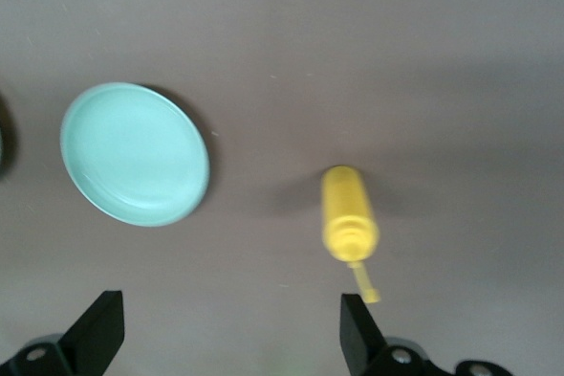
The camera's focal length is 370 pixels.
How far away from the fingertips is the yellow squeeze bottle at <350, 227>?
[A] 20.5 cm
[B] 12.0 cm
[C] 7.1 cm
[D] 34.7 cm
[A] 20.5 cm
